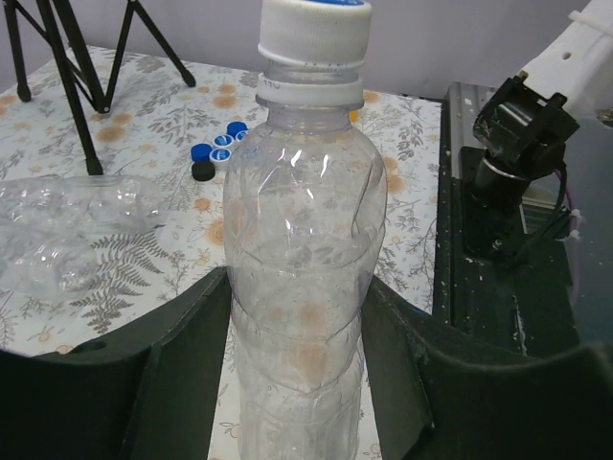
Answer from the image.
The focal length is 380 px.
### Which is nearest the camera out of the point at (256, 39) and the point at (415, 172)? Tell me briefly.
The point at (415, 172) is the nearer one.

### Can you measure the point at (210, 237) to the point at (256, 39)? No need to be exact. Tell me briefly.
44 centimeters or so.

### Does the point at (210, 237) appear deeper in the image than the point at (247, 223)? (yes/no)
yes

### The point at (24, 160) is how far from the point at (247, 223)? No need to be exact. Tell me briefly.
Just about 53 centimeters.

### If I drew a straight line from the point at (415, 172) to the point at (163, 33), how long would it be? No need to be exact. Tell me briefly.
My estimate is 56 centimeters.

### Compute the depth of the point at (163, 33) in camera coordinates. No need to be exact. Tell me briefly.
It's roughly 72 centimeters from the lens.

